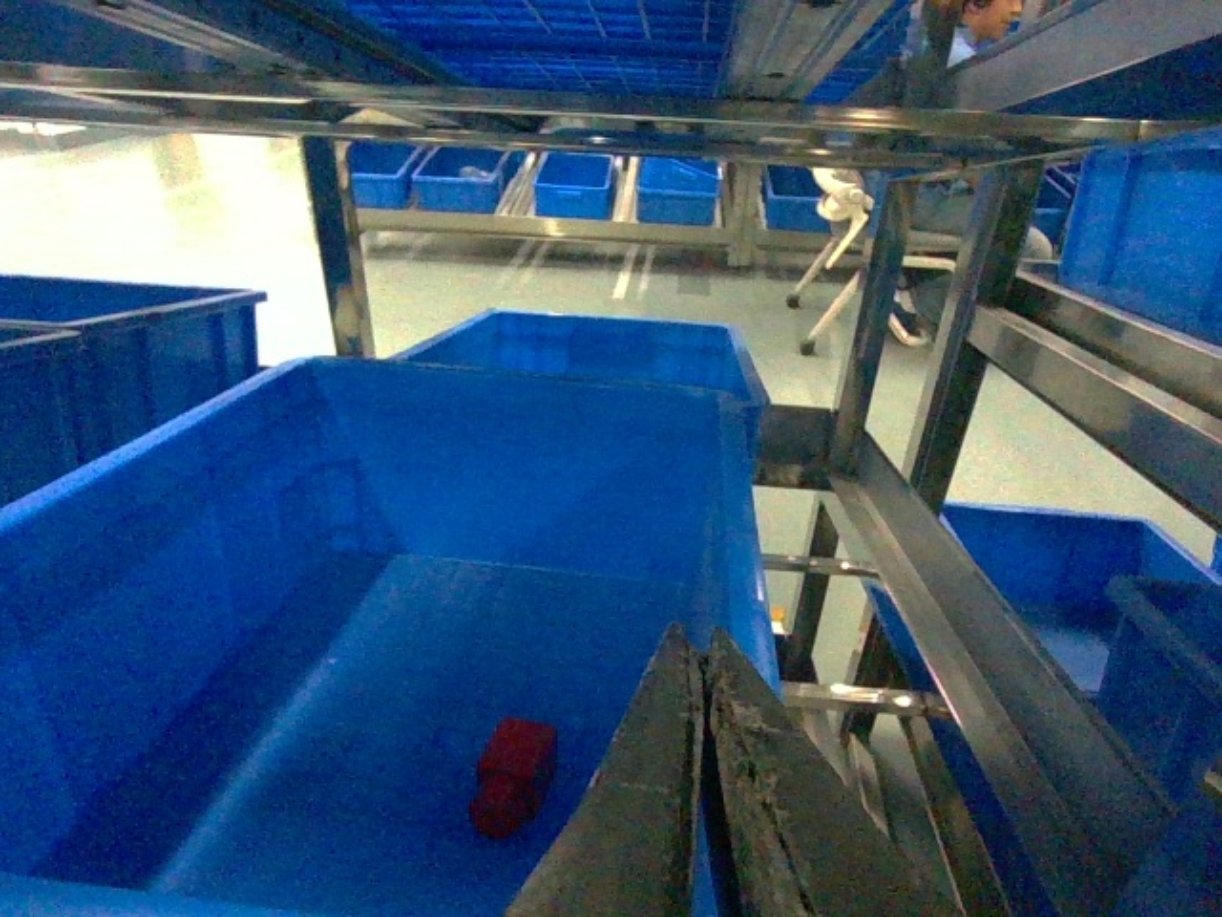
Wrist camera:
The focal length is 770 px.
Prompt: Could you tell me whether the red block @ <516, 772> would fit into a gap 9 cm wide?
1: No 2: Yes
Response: 2

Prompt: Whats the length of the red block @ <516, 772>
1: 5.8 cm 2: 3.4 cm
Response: 1

